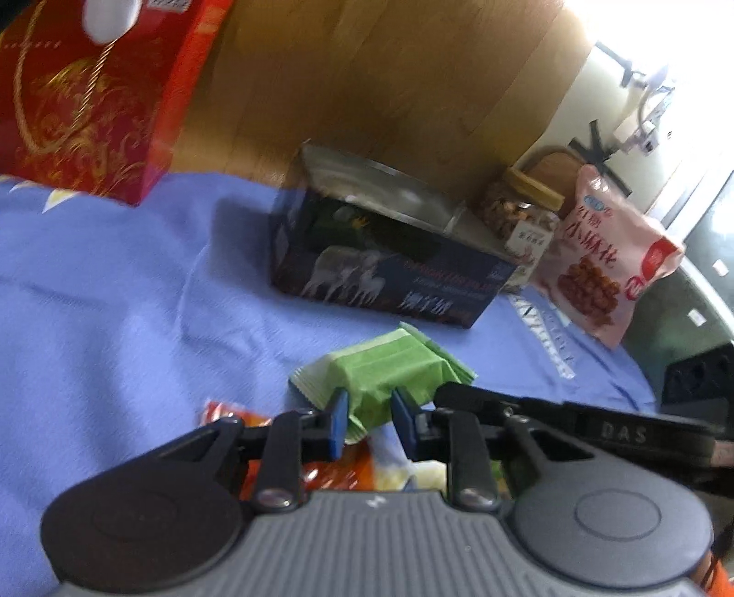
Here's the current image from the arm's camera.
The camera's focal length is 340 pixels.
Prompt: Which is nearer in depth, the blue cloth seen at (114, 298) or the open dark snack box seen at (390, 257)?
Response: The blue cloth.

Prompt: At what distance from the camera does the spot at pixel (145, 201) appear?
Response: 226 mm.

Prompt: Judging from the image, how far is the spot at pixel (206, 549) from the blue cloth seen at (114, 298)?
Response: 172 mm.

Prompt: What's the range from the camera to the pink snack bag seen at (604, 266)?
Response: 432 mm.

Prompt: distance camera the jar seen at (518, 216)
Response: 376 mm.

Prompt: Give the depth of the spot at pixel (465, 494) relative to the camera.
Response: 62 mm.

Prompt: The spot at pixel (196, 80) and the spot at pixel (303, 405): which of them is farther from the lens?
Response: The spot at pixel (196, 80).

